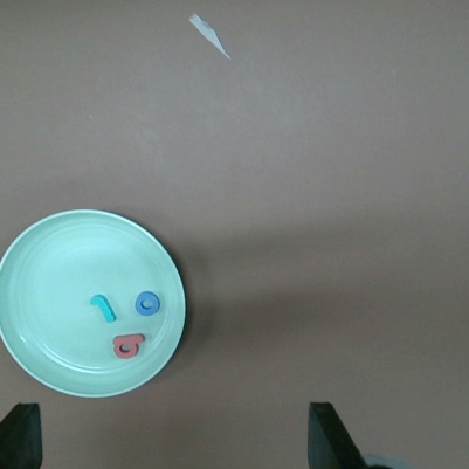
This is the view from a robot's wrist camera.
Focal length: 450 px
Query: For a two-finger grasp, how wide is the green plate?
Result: 19.7 cm
